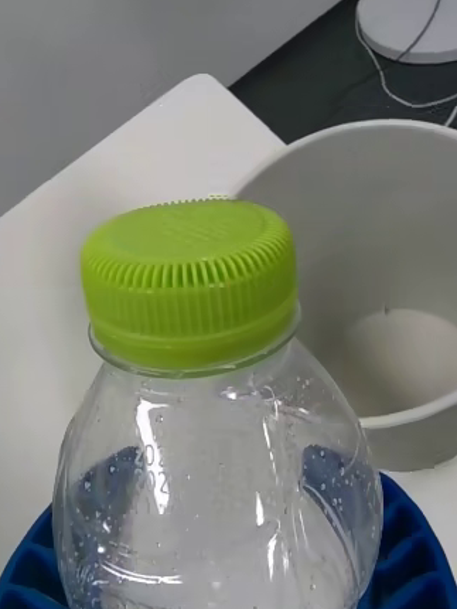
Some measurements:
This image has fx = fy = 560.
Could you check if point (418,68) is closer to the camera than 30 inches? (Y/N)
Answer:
N.
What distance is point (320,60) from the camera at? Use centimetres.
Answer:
~185.5 centimetres.
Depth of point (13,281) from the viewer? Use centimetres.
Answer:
~77.5 centimetres.
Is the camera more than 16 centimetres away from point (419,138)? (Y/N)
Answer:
Y.
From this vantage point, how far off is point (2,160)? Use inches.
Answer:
~65.4 inches.
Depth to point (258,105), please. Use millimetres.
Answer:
~1863 millimetres.
